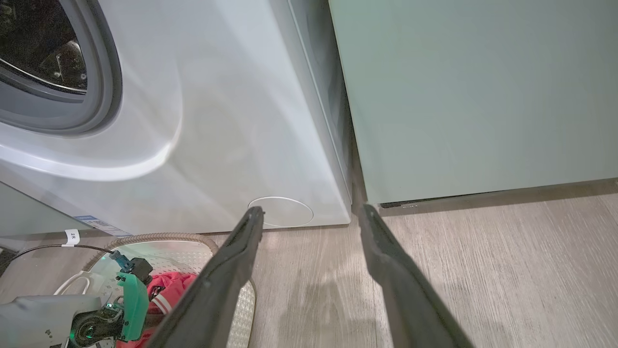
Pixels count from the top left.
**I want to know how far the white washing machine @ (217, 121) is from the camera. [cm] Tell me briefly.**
24 cm, roughly.

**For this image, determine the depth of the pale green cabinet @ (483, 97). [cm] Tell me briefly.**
Roughly 20 cm.

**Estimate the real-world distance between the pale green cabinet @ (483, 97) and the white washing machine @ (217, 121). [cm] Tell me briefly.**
approx 25 cm

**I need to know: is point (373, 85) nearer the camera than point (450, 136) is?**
yes

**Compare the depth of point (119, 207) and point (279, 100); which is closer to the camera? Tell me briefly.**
Point (279, 100) is nearer the lens.

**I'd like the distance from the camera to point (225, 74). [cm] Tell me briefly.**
Roughly 20 cm from the viewpoint.

